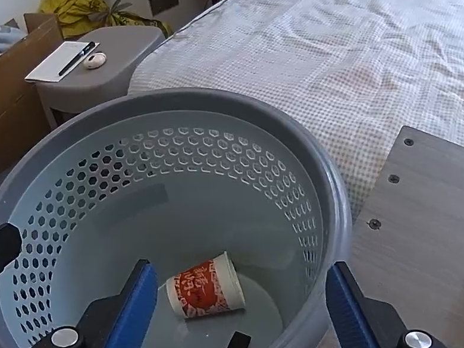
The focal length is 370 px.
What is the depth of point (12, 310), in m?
0.207
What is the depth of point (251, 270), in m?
0.431
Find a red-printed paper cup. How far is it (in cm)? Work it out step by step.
Position in the image: (207, 291)
Edge pixels: (194, 265), (214, 315)
Span in the image = sqrt((214 - 194)^2 + (315 - 265)^2) = 54 px
Actual span: about 6.3 cm
Depth = focal length * actual span / span in the image = 370 * 6.3 / 54 = 43.2 cm
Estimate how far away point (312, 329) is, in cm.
16.5
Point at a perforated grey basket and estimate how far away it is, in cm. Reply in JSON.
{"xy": [304, 159], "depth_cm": 24.8}
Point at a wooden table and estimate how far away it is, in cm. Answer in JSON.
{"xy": [438, 206], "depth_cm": 22.4}
